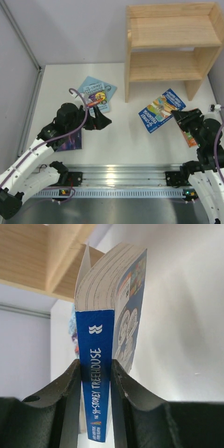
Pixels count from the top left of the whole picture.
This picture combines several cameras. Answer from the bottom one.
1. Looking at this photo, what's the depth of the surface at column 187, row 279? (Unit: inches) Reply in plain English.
14.0 inches from the camera.
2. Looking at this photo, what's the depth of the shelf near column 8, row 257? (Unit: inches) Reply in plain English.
13.4 inches from the camera.
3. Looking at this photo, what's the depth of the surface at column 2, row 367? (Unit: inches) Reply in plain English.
32.5 inches from the camera.
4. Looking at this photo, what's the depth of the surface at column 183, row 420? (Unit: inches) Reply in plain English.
1.3 inches from the camera.
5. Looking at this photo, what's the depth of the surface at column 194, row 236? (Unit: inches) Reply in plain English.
14.0 inches from the camera.
